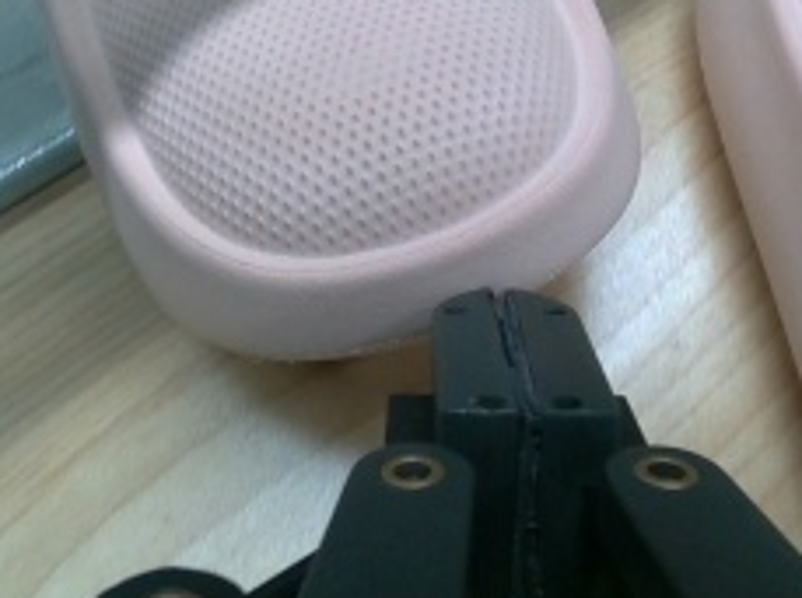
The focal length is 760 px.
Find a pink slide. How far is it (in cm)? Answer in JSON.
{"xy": [351, 127], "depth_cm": 10.8}
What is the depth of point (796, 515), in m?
0.130
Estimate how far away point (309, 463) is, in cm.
13.5
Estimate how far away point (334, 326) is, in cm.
11.3
